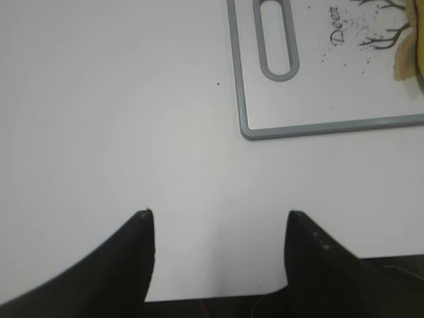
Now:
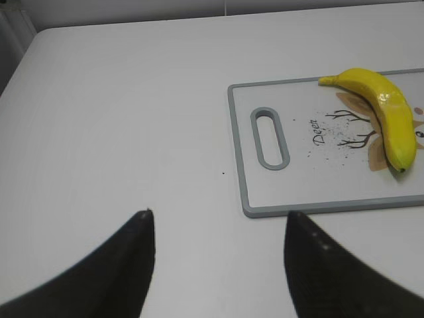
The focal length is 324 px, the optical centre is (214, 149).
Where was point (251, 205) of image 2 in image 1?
[250, 127]
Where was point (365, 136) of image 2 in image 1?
[395, 32]
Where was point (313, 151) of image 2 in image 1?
[328, 54]
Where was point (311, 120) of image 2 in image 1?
[330, 8]
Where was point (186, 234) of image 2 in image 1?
[178, 160]
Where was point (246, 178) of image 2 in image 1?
[245, 92]
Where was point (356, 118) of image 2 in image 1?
[387, 5]
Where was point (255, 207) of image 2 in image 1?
[255, 129]
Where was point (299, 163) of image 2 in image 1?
[310, 70]
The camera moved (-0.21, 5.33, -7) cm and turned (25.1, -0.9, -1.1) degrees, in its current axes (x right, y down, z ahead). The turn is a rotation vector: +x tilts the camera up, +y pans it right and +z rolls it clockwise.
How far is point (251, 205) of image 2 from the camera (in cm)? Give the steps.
Match in image 1: (250, 127)
Lens distortion: small
Corrected for the turn = (250, 127) rotated by (-25.1, 0.9, 1.1) degrees = (257, 276)
Disparity in y = 276 − 205 = 71 px
Pixels from centre = 276 − 149 = 127 px
Depth = (focal length × move down − pixels from centre × move ahead) / disparity = (324 × 5.33 − 127 × (-7)) / 71 = (1726.92 − (-889)) / 71 = 2615.92 / 71 = 36.8 cm
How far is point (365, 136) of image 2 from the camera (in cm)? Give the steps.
Match in image 1: (395, 32)
Lens distortion: small
Corrected for the turn = (395, 32) rotated by (-25.1, 0.9, 1.1) degrees = (393, 182)
Disparity in y = 182 − 136 = 46 px
Pixels from centre = 182 − 149 = 33 px
Depth = (focal length × move down − pixels from centre × move ahead) / disparity = (324 × 5.33 − 33 × (-7)) / 46 = (1726.92 − (-231)) / 46 = 1957.92 / 46 = 42.6 cm
